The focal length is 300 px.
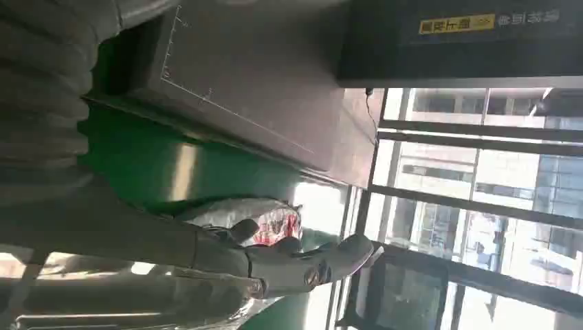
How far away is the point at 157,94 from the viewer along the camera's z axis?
0.21 metres

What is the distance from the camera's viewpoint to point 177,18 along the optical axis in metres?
0.20

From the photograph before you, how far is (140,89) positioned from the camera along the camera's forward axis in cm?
20.0

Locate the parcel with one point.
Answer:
(265, 217)
